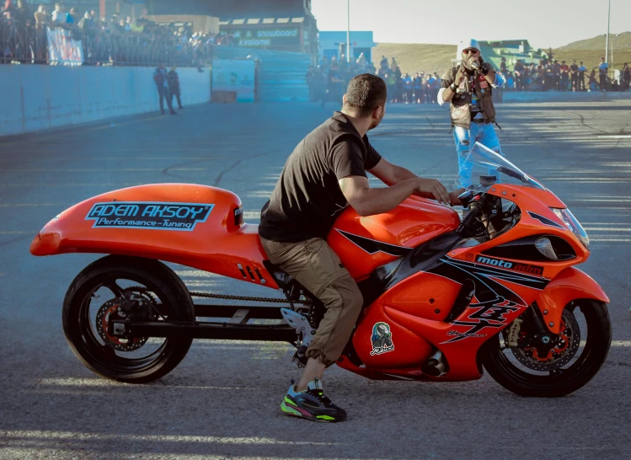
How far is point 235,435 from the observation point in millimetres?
4016

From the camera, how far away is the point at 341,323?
4219 mm

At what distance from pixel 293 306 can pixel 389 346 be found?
0.56 meters

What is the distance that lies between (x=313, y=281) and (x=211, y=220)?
0.66 meters

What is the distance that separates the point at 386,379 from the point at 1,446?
1.83m

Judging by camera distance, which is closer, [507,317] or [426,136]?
[507,317]

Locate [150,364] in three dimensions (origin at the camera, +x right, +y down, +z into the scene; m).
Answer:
(-0.87, 0.71, 4.66)

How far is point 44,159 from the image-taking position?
53.0 feet

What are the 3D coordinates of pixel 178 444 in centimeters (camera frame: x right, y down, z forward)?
(-61, 95, 391)

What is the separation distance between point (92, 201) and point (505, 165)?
7.19ft

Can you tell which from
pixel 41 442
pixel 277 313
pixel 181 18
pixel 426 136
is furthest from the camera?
pixel 181 18

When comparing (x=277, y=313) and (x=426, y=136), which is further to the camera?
(x=426, y=136)

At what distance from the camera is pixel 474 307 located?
4270 mm

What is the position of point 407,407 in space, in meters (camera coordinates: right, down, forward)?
(0.46, 0.88, 4.37)

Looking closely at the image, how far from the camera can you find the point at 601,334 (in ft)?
14.1

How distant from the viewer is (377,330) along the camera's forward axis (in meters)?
4.31

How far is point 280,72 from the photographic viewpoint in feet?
165

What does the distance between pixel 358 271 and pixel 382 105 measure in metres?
0.83

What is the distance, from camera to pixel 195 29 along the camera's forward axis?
62938 mm

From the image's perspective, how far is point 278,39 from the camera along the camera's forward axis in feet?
225

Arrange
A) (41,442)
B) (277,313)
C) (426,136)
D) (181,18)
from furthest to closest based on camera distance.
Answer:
1. (181,18)
2. (426,136)
3. (277,313)
4. (41,442)

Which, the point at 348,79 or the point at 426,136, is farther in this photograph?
the point at 348,79

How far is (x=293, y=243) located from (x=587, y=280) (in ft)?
4.81
